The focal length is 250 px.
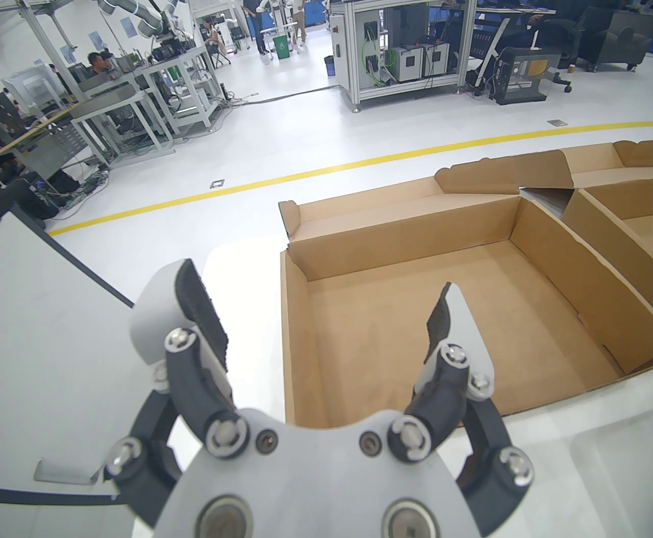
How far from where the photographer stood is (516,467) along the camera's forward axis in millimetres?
57

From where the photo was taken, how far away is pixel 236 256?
0.425 m

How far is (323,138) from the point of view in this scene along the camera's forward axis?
243.8cm

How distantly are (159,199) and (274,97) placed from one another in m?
2.564

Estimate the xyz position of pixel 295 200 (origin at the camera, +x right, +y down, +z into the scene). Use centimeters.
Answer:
(-16.8, -53.6, 181.1)

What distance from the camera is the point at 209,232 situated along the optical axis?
173.8 centimetres

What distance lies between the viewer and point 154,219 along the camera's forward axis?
6.594ft

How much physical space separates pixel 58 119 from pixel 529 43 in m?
5.213

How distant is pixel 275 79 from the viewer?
13.874 feet

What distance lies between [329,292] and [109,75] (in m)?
4.672

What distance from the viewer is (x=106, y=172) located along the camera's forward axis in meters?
3.023

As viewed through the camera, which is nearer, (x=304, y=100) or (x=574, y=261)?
(x=574, y=261)

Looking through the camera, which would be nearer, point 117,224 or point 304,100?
point 117,224

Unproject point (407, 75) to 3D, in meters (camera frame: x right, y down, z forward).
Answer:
(0.951, -2.115, 2.508)

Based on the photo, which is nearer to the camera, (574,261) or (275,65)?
(574,261)

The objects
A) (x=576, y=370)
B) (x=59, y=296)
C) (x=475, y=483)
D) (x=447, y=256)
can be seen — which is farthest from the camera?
(x=59, y=296)

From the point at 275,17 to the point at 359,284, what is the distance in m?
6.557

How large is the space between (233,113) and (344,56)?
1898mm

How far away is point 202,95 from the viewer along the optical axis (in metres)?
3.194

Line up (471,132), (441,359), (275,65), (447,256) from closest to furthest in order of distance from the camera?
(441,359), (447,256), (471,132), (275,65)

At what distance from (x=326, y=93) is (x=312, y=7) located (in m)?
3.198

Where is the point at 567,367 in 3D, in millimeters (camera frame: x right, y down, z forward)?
(243, 93, 220)

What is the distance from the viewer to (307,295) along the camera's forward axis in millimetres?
326
